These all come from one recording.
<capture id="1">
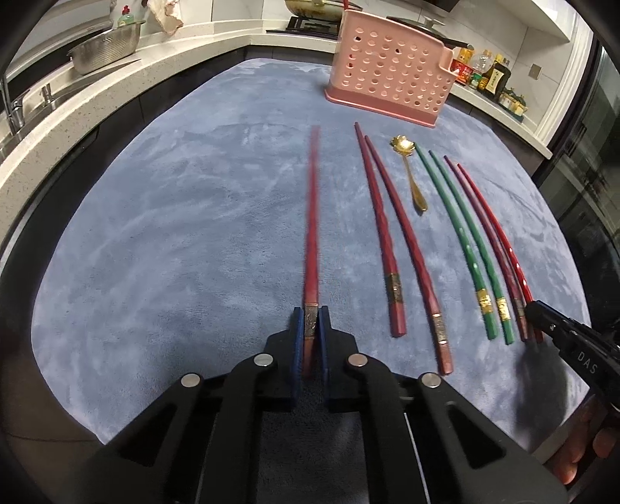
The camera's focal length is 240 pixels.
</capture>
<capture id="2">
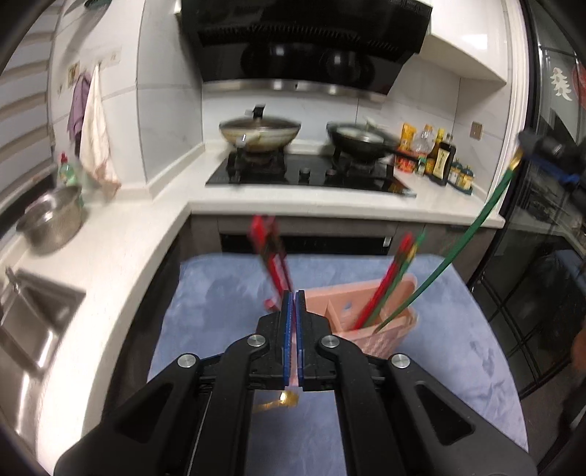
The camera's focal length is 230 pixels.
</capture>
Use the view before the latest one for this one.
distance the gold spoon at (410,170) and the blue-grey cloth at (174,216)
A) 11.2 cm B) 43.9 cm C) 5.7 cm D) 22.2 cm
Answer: D
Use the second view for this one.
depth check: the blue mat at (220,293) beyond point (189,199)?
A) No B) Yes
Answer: A
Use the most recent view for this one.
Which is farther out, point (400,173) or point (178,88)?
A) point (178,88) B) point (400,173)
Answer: B
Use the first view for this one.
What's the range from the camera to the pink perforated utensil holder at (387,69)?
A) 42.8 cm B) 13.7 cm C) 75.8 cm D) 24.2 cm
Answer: D
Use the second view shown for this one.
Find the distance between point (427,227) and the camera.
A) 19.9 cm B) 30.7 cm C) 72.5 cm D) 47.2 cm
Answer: C
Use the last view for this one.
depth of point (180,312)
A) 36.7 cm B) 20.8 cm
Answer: A
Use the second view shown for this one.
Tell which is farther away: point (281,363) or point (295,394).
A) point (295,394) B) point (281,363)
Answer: A
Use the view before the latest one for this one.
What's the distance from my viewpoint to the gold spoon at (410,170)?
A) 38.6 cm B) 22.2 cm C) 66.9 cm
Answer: B
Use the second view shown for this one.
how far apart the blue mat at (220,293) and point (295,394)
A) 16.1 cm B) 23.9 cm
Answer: B
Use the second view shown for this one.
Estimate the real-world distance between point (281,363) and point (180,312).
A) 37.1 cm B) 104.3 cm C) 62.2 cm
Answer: A
